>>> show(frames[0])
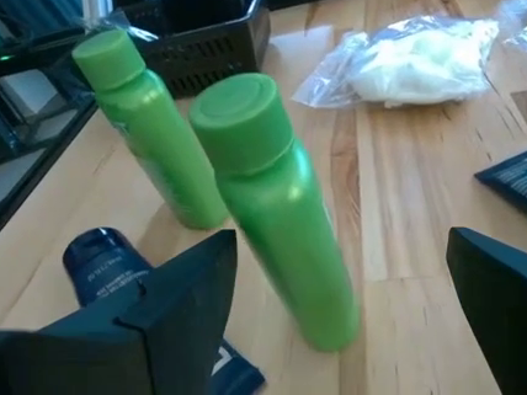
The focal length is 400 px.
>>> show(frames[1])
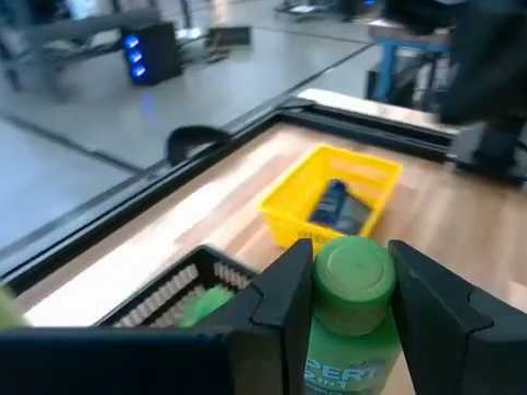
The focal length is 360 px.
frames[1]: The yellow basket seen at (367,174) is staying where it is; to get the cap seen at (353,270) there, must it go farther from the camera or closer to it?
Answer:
farther
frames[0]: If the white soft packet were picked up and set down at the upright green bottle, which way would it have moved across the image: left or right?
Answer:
left
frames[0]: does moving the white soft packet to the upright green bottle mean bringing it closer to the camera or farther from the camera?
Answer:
closer
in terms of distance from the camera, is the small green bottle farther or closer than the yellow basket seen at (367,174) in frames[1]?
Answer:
closer
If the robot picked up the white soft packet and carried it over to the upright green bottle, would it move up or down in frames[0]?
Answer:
down
